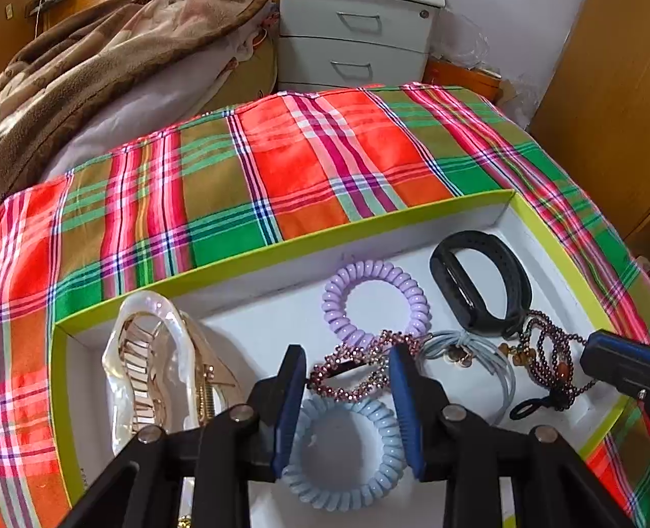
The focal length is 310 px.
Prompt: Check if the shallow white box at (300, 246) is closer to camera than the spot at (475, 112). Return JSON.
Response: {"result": true}

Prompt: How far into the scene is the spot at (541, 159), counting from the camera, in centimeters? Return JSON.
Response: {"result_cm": 25.0}

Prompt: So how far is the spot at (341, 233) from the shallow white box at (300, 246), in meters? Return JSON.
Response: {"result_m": 0.021}

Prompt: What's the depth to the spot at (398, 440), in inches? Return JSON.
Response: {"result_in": 4.6}

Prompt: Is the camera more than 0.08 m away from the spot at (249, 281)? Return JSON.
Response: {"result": true}

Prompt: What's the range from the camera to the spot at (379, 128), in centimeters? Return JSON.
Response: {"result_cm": 24.0}

